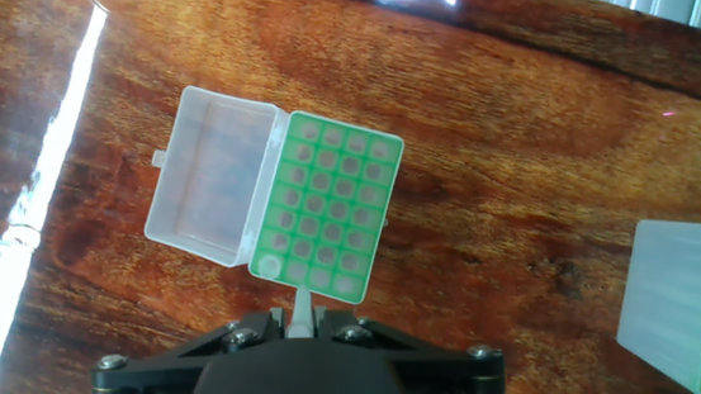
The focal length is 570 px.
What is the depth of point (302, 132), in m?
0.413
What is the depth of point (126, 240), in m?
0.548
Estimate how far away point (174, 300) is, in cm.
54.6
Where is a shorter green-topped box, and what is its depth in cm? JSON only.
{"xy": [276, 179], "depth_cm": 41.2}
